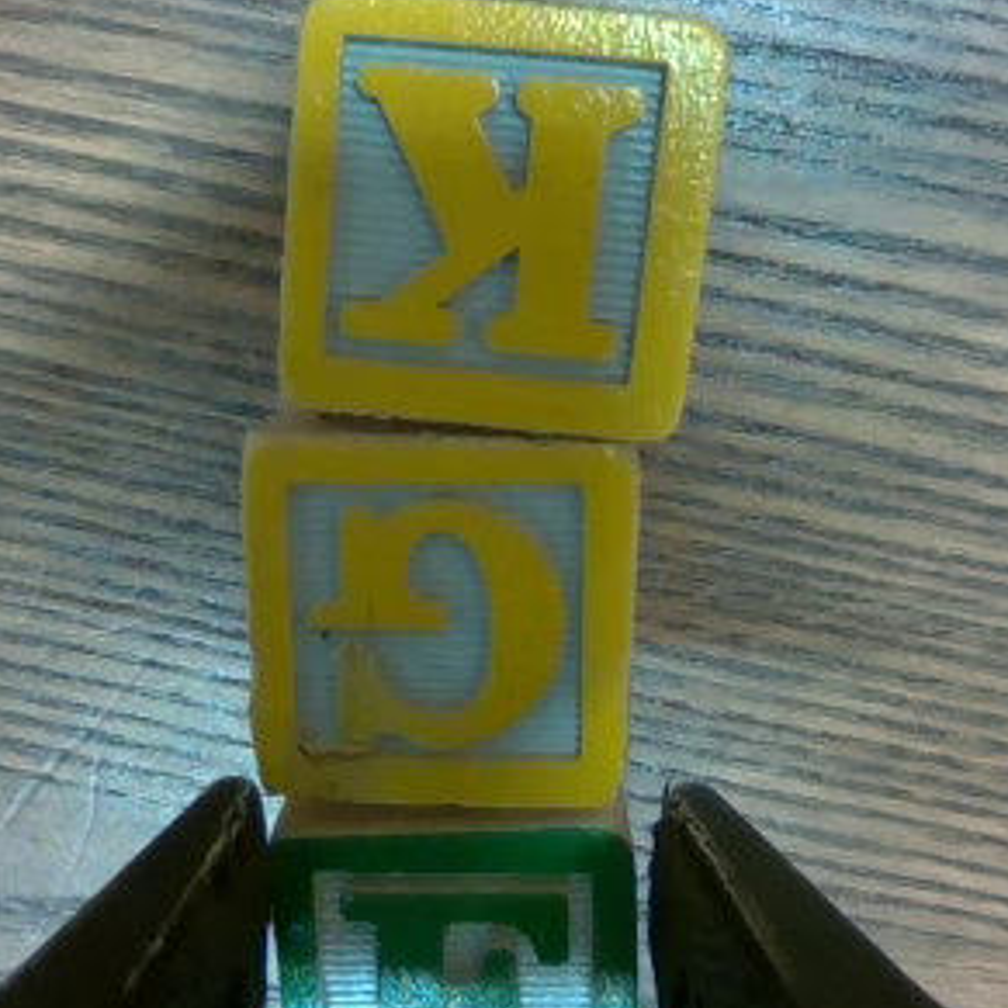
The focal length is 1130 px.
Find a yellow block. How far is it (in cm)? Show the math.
Position in the image: (438, 542)
Edges: (249, 612), (630, 623)
Size in pixels = √((630 - 249)² + (623 - 612)²) = 381 px
Real size ≈ 2.9 cm
Depth = focal length · real size / size in pixels = 1130 · 2.9 / 381 = 8.6 cm
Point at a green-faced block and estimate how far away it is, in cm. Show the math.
Position in the image: (452, 926)
Edges: (278, 931), (635, 931)
Size in pixels = 635 - 278 = 357 px
Real size ≈ 2.8 cm
Depth = focal length · real size / size in pixels = 1130 · 2.8 / 357 = 8.9 cm
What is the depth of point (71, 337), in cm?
11.4
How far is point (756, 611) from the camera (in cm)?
11.6
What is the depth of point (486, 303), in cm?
8.1
